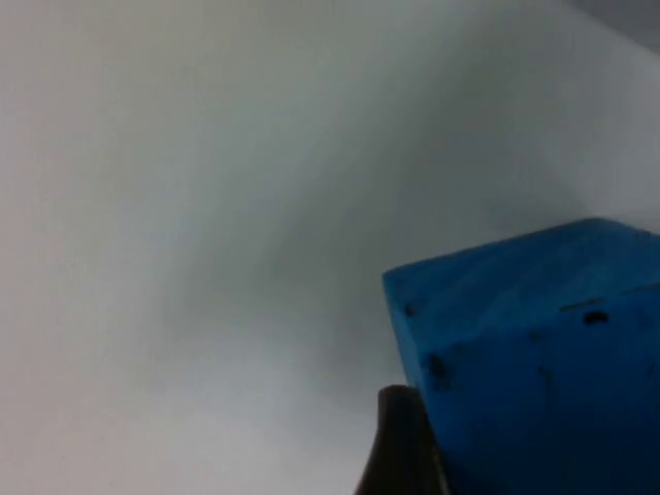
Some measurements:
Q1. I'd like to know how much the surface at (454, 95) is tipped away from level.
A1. 0 deg.

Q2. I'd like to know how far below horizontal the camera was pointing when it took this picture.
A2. 81 deg.

